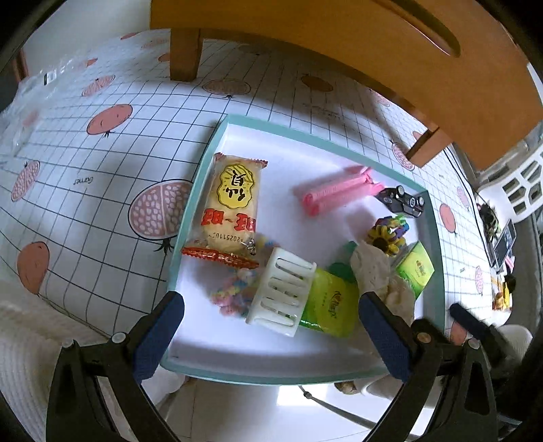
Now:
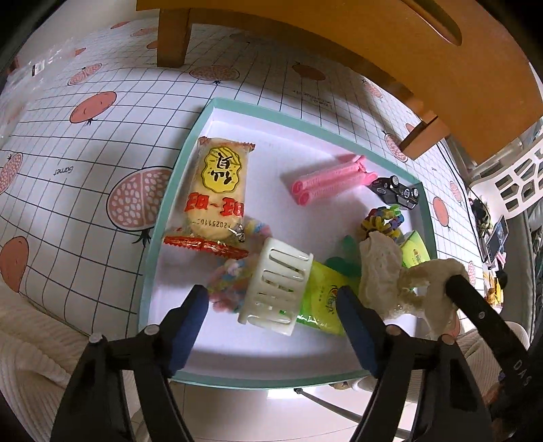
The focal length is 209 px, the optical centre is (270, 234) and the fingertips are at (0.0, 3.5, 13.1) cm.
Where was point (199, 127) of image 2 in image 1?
[215, 142]
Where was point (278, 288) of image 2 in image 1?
[284, 293]
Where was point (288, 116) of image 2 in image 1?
[299, 131]
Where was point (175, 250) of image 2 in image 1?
[193, 259]
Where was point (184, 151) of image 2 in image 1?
[202, 165]
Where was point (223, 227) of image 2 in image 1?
[236, 241]
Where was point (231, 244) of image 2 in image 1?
[243, 256]
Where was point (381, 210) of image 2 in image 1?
[387, 219]
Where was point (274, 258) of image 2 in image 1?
[280, 266]
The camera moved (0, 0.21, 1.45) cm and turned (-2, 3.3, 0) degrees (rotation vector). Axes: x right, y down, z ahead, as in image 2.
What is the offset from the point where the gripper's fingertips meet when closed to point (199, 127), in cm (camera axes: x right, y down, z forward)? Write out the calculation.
In image 1: (215, 142)
Lens distortion: too large to triangulate
Depth by eye ~ 16.3 cm
Right of the camera ~ -6.4 cm
Down from the camera ~ -9.6 cm
From the fingertips = (right, down, depth) - fingertips = (-6.4, -9.6, 16.3) - (0.0, 3.5, 13.1) = (-6.4, -13.1, 3.2) cm
Between the fingers? no
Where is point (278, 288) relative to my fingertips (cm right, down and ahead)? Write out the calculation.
In image 1: (284, 293)
Lens distortion: small
Without the rotation = (284, 293) rotated by (2, -3.3, 0) degrees = (272, 285)
Shift in x = 272 - 278 = -6 px, too small to triangulate
Depth by eye ~ 11.3 cm
Right of the camera = (x - centre x) * depth / focal length = (278 - 270) * 11.3 / 209 = 0.4 cm
Down from the camera = (y - centre y) * depth / focal length = (288 - 234) * 11.3 / 209 = 2.9 cm
From the fingertips = (right, down, depth) - fingertips = (0.4, 2.9, 11.3) - (0.0, 3.5, 13.1) = (0.4, -0.6, -1.8) cm
Between the fingers? yes
